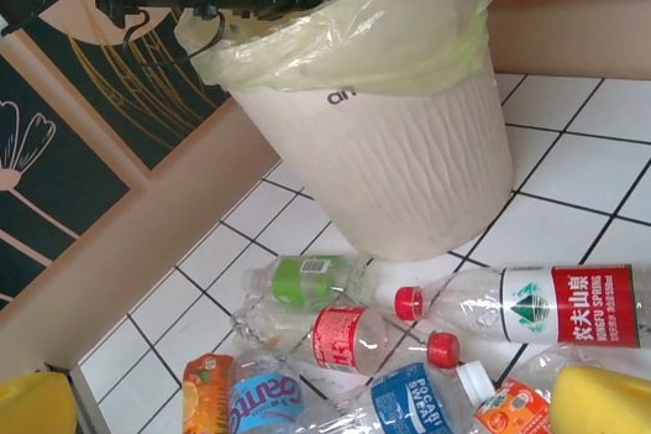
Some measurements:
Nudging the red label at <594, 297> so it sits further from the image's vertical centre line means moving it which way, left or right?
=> right
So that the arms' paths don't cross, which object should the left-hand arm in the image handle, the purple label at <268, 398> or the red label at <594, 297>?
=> the purple label
